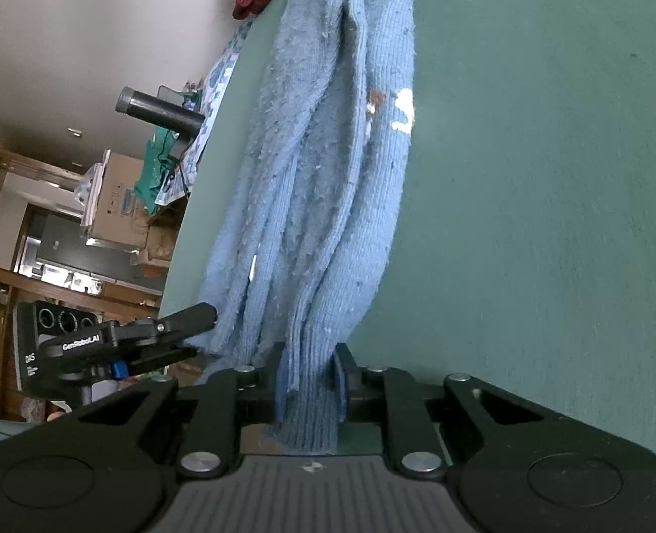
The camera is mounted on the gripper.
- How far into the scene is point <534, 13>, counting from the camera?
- 0.125m
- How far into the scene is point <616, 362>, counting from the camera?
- 0.085m
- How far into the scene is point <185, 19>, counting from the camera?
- 0.779m
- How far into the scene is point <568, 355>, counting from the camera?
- 0.100m
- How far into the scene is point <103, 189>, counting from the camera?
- 1.275m
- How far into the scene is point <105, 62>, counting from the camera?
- 0.914m
